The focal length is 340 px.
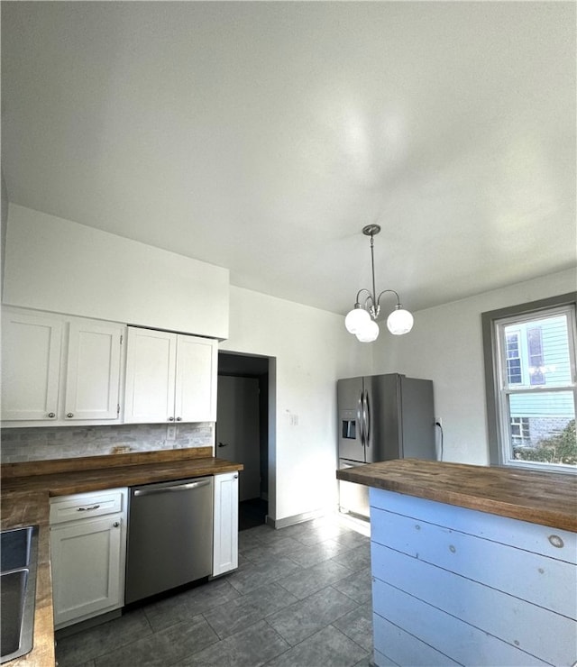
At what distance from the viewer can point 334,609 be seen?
232cm

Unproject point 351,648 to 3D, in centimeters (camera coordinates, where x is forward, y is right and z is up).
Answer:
(196, 36, -183)

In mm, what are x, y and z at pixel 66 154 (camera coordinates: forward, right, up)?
(1772, -1168, 941)

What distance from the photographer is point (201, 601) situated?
239cm

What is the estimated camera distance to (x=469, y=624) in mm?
1393

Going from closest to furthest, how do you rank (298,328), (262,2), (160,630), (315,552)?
1. (262,2)
2. (160,630)
3. (315,552)
4. (298,328)

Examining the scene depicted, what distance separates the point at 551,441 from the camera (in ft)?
10.7

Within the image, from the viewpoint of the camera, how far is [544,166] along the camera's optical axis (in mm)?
1848

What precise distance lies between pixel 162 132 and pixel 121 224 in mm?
1074

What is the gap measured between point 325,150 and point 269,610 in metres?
2.91

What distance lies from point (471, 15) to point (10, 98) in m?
1.83

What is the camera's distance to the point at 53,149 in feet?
5.70

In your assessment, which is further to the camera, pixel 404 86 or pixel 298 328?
pixel 298 328

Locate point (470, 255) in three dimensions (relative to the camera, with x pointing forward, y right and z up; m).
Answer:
(2.95, 1.59, 0.68)

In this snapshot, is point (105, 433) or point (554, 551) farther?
point (105, 433)

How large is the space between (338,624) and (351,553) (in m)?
1.04

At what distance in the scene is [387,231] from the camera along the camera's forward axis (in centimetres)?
254

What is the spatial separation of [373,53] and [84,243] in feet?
7.30

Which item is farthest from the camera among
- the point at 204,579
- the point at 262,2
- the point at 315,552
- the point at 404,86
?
the point at 315,552

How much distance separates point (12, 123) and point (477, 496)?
8.55 feet

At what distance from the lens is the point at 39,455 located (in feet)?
7.82

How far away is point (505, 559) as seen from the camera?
1.30 meters

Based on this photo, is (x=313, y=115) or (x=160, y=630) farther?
(x=160, y=630)
